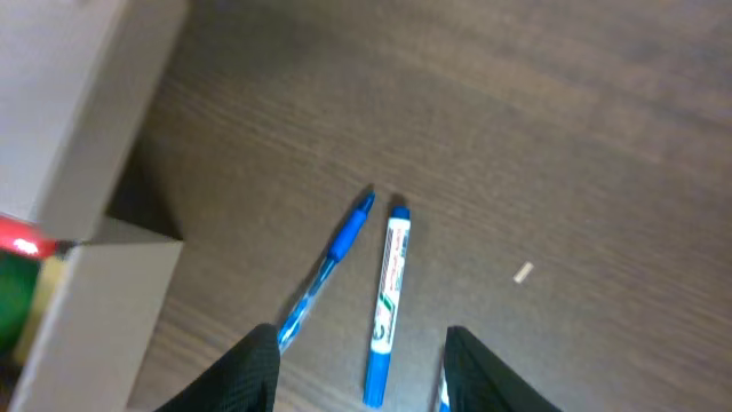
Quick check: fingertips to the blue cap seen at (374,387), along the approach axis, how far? 4.2 inches
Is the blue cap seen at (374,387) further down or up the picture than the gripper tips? down
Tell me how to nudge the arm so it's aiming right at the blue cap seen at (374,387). 0.3 inches to the right, then 5.8 inches down
